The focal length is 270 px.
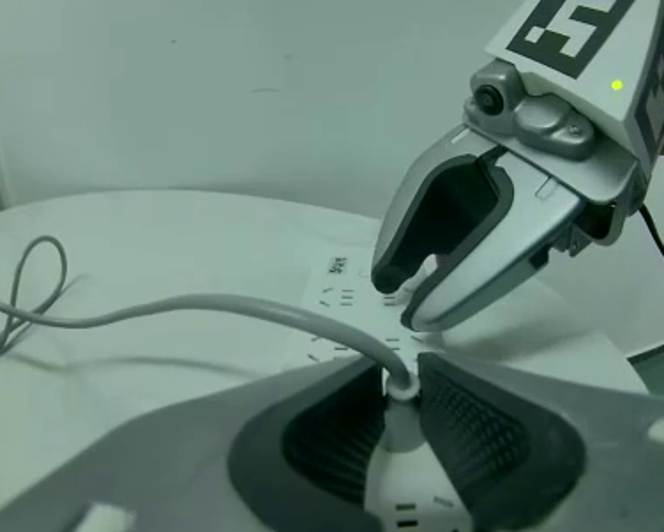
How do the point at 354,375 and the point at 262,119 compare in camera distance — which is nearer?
the point at 354,375

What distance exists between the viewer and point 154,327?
207mm

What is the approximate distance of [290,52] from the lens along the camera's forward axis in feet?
1.05

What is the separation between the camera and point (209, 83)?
35.5 centimetres

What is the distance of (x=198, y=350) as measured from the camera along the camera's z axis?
191mm

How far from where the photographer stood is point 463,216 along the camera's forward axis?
0.15 metres

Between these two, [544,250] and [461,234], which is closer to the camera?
[544,250]

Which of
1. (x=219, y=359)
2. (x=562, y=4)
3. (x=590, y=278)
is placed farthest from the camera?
(x=590, y=278)

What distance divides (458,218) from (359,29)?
337 millimetres

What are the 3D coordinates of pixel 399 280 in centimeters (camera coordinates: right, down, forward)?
(4.0, 0.9, 15.7)

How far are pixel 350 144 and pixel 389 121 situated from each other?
71mm

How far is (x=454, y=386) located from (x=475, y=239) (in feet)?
0.21

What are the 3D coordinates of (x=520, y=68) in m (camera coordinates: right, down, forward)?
(0.079, -0.085, 0.077)

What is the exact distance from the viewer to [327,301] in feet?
0.60

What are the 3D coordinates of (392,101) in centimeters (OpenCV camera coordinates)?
(8.3, -24.5, 34.3)

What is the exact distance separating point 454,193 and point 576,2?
0.12 m

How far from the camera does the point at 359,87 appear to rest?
338mm

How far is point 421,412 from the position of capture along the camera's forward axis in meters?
0.11

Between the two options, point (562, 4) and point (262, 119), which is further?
point (262, 119)

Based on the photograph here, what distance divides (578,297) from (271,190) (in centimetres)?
62.6

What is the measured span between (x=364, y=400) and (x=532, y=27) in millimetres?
177

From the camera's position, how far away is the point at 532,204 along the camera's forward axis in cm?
9.0

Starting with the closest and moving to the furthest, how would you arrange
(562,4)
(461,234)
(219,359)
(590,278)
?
(562,4) → (461,234) → (219,359) → (590,278)
